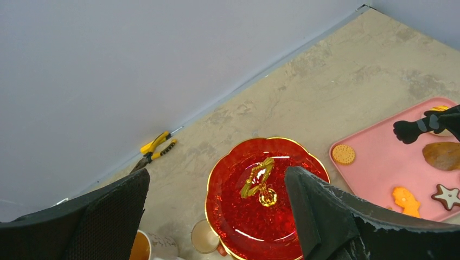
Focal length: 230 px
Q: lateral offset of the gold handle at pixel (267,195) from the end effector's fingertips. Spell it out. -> Right by fifty-two millimetres.
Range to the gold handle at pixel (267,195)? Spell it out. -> Three hundred three millimetres.
